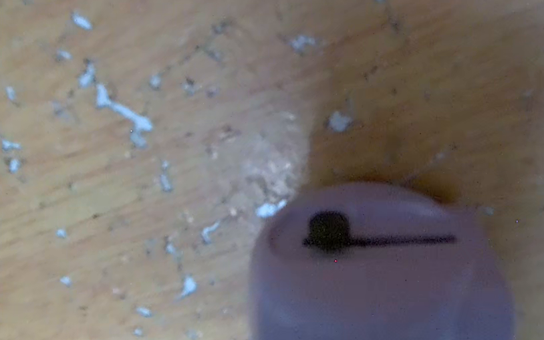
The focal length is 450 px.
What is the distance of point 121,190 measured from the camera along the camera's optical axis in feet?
0.332

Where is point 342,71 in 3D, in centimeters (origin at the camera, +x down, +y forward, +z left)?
(-1.6, 7.5, -1.2)

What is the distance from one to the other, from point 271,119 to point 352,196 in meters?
0.020

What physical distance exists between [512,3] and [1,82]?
9.6cm

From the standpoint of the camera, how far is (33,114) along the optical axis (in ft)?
0.322

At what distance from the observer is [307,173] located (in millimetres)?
86

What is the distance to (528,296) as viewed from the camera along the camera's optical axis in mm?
86

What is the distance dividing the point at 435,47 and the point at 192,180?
53 mm

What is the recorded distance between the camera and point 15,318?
13.2 cm

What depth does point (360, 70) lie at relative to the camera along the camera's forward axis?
0.074 metres

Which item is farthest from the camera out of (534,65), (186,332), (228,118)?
(186,332)

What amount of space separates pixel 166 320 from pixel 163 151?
43 millimetres

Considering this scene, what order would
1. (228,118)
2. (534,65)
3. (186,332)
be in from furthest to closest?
1. (186,332)
2. (228,118)
3. (534,65)

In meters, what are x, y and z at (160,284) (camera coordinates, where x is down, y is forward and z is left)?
(0.023, 0.111, 0.024)

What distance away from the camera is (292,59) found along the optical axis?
0.077m

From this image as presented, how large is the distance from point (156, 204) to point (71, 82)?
0.028 m

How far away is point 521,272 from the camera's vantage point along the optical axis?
83mm

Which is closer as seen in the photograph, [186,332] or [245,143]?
[245,143]

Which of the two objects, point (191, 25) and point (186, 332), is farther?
point (186, 332)

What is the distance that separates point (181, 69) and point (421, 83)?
43 mm

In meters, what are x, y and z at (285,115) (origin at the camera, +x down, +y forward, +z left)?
(-0.010, 0.082, -0.003)

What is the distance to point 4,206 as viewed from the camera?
11.3 centimetres

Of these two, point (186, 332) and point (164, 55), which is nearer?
point (164, 55)
